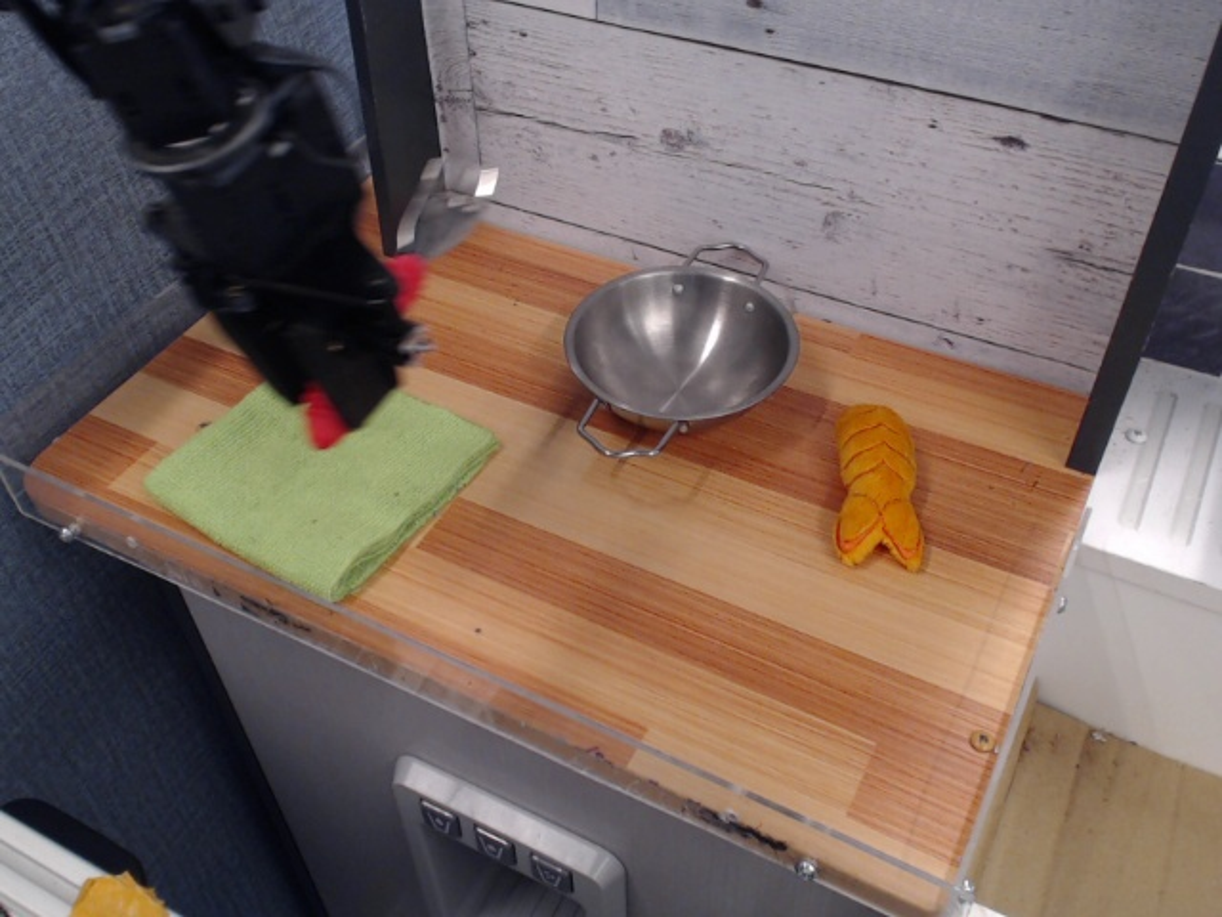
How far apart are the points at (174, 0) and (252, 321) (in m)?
0.113
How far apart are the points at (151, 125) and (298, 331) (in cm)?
10.1
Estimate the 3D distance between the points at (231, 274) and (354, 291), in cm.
4.3
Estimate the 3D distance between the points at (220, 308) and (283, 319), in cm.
1.9
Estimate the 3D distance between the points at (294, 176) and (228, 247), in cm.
2.8
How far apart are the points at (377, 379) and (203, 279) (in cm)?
6.1
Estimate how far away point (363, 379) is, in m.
0.352
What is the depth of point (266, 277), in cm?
33.3
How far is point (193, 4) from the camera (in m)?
0.286
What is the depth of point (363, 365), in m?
0.350
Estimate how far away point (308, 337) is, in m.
0.340
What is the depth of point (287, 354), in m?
0.387
